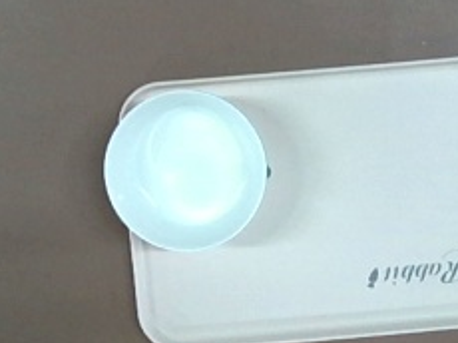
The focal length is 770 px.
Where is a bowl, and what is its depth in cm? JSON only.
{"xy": [188, 168], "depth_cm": 60.3}
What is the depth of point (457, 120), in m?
0.618
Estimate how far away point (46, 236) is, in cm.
62.7
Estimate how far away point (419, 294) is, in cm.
63.2
